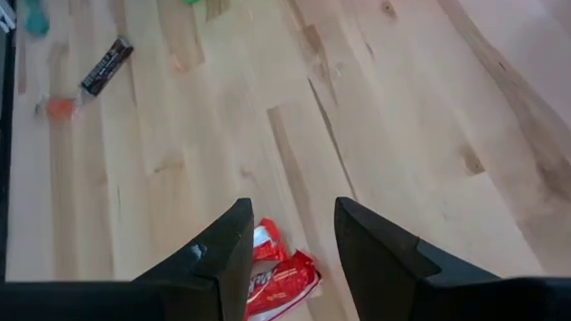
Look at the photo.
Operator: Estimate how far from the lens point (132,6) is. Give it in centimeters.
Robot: 38.2 centimeters
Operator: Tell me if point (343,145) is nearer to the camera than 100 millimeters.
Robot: no
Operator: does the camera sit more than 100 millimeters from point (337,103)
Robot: yes
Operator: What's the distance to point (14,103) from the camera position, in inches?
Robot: 15.8 inches
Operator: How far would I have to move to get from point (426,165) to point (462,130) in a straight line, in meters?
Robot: 0.036 meters
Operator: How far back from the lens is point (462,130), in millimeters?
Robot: 231 millimeters
